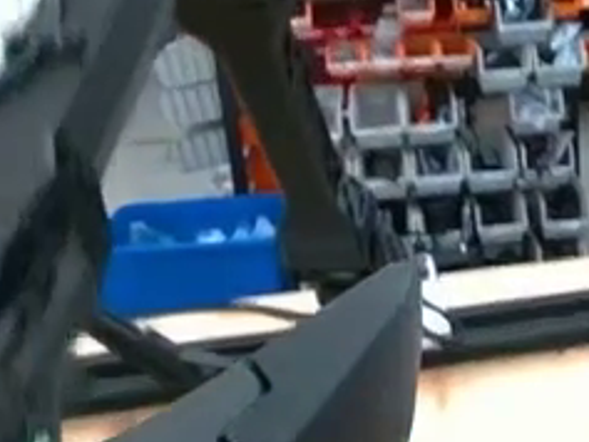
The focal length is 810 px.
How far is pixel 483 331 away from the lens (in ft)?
2.333

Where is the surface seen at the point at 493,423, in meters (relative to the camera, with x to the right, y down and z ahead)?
(0.149, 0.153, 0.602)

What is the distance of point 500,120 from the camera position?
228.1 cm

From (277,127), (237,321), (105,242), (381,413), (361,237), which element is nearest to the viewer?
(381,413)

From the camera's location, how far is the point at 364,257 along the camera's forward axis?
642mm

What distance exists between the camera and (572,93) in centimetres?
224.9

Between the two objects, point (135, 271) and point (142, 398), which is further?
point (135, 271)

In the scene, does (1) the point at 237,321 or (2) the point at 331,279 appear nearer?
(2) the point at 331,279

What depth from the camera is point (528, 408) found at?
614 mm

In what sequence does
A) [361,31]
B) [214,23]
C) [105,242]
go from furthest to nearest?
[361,31]
[214,23]
[105,242]

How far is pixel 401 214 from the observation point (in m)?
2.376

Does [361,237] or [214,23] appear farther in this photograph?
[361,237]

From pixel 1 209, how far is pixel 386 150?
6.812 ft

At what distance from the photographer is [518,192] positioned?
2309 mm

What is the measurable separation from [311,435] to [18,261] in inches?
9.34

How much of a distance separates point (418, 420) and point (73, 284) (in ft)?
1.263

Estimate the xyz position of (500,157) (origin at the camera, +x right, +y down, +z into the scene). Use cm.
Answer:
(60.3, -18.3, 231.0)

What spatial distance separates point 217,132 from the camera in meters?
2.850

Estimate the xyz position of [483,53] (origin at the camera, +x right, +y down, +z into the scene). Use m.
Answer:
(0.524, -0.470, 2.190)

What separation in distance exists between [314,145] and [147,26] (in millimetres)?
213

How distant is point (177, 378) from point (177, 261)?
5.603 feet

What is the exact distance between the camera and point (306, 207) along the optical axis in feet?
2.012

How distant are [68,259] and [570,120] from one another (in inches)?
85.19
